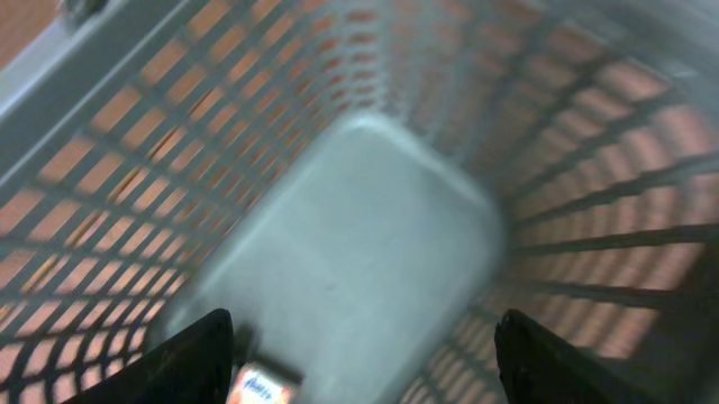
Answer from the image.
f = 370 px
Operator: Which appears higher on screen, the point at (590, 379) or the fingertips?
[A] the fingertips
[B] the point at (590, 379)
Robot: [A] the fingertips
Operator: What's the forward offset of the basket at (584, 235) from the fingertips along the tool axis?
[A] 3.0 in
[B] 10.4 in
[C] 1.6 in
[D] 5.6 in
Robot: [D] 5.6 in
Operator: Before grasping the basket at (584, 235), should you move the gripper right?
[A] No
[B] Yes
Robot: [B] Yes
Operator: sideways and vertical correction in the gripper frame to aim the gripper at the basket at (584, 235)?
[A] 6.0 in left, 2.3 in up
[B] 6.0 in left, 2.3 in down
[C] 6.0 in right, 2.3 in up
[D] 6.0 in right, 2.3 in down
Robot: [D] 6.0 in right, 2.3 in down
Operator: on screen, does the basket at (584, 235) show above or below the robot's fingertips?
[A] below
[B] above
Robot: [B] above
